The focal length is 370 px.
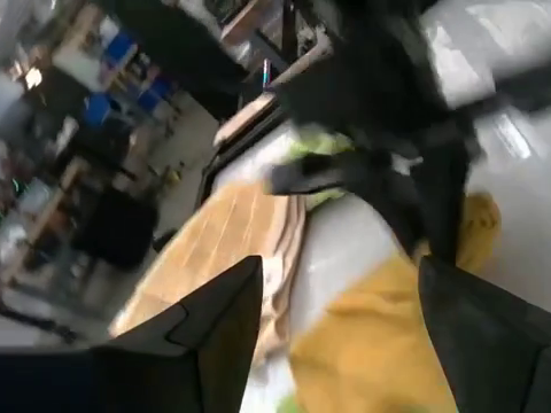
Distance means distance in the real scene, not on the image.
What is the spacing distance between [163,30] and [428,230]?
3268mm

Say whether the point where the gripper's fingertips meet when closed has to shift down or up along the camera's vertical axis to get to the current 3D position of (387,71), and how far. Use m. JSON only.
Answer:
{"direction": "up", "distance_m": 0.078}

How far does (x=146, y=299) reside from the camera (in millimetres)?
443

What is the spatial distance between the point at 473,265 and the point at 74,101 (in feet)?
15.40

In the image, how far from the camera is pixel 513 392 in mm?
61

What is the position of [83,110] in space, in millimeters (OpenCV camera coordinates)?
(-2043, -1026, 4180)

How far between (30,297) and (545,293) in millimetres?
3767

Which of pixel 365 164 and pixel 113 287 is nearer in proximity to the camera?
pixel 365 164

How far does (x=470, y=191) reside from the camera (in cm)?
28.3

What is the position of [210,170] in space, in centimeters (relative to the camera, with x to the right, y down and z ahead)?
(-12.0, -6.8, 71.9)

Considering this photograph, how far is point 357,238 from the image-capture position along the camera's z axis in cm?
34.9

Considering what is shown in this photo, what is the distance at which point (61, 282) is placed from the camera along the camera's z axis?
3.33m

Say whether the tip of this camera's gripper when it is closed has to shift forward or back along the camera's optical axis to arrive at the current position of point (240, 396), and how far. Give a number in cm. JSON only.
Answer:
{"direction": "back", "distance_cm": 2.2}

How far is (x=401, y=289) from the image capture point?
234 millimetres

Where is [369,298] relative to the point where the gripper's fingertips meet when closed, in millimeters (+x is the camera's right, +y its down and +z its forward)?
(43, 42, 138)

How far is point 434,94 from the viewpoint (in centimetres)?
16.8

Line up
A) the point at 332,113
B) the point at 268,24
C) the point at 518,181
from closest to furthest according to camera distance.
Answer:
the point at 332,113 < the point at 518,181 < the point at 268,24

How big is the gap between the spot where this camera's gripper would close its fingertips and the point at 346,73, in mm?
89

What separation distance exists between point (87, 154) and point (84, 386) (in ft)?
14.56

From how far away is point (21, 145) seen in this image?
3.82m

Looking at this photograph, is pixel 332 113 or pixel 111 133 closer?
pixel 332 113

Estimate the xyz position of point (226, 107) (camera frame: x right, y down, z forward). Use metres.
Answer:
(-0.419, -0.873, 3.332)

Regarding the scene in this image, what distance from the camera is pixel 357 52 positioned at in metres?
0.15

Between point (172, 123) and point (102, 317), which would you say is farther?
point (172, 123)

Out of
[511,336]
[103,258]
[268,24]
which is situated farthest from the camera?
[103,258]

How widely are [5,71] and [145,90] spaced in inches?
50.81

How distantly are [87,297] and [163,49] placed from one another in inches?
89.15
